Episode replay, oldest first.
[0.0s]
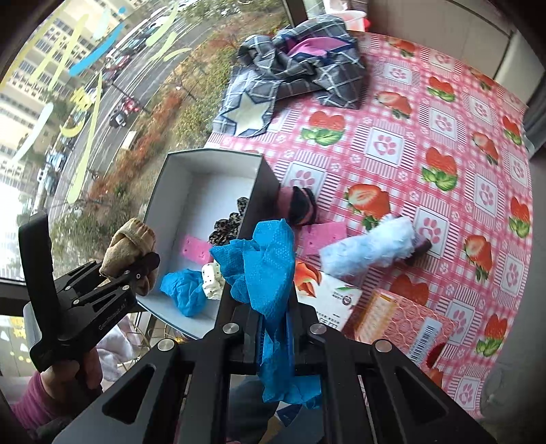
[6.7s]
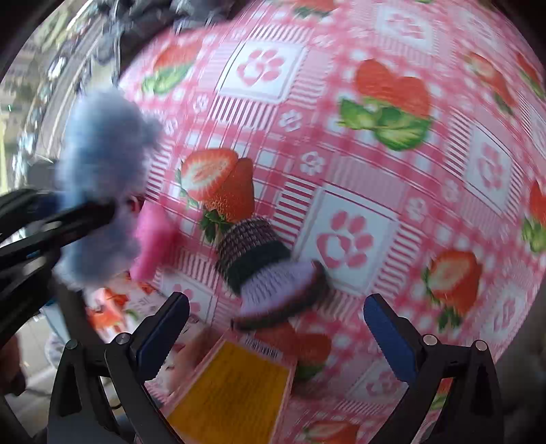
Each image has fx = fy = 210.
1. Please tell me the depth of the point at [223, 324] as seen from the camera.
18 cm
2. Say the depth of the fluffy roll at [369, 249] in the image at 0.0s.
24 cm
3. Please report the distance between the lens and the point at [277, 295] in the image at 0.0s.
9 cm
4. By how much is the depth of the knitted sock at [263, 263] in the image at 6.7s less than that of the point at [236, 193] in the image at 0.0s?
23 cm
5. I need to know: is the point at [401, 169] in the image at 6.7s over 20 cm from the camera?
Nope
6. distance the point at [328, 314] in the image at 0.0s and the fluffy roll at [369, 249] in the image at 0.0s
10 cm
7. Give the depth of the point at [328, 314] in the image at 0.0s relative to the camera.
24 cm
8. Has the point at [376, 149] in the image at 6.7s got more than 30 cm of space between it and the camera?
Nope
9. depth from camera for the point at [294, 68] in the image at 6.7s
13 cm
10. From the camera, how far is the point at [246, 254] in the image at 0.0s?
11 cm
